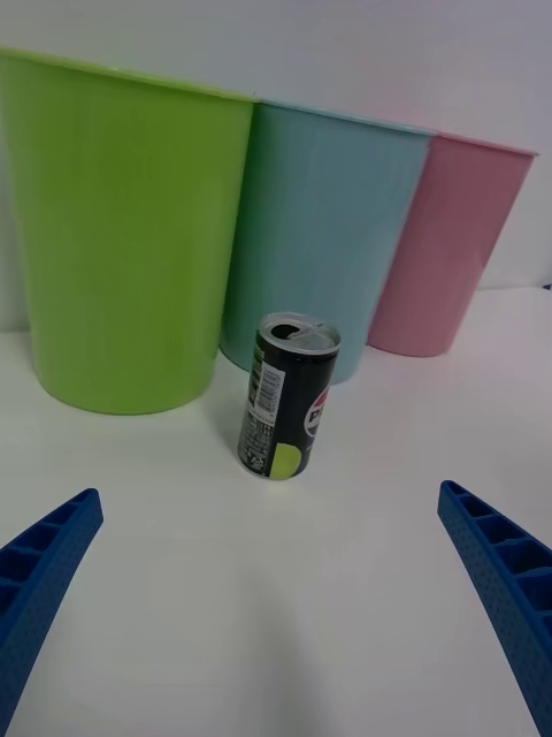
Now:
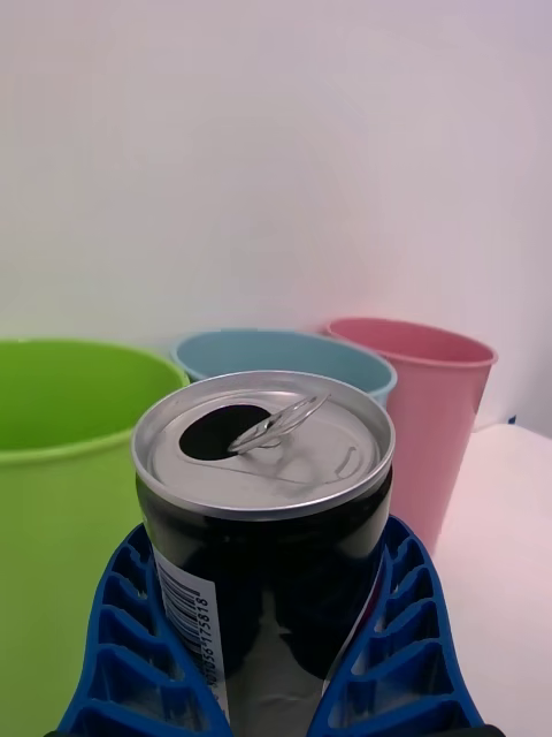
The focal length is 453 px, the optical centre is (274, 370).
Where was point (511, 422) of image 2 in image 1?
[545, 287]
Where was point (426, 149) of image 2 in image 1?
out of view
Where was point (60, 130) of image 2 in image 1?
out of view
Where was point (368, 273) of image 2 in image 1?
[427, 78]
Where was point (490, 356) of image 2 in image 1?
[533, 154]
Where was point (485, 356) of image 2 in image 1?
[529, 156]
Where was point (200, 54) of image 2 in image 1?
out of view
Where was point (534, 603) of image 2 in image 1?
[530, 389]
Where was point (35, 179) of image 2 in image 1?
out of view
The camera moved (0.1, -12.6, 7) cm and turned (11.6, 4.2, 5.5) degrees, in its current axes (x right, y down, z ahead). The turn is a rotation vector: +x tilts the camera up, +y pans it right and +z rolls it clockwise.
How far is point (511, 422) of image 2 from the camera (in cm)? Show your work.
Same point in image 1: (545, 287)
Lens distortion: small
Corrected for the turn = (545, 287) rotated by (-11.6, -4.2, -5.5) degrees = (492, 358)
Shift in y = 358 − 422 = -64 px
Pixels from centre = 358 − 370 = -12 px
Depth = (focal length × move down − pixels from centre × move ahead) / shift = (453 × (-12.6) − (-12) × 7) / (-64) = (-5707.8 − (-84)) / (-64) = -5623.8 / (-64) = 87.9 cm
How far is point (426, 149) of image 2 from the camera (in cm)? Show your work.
Same point in image 1: out of view, so can't triangulate
Depth ≈ 48.8 cm
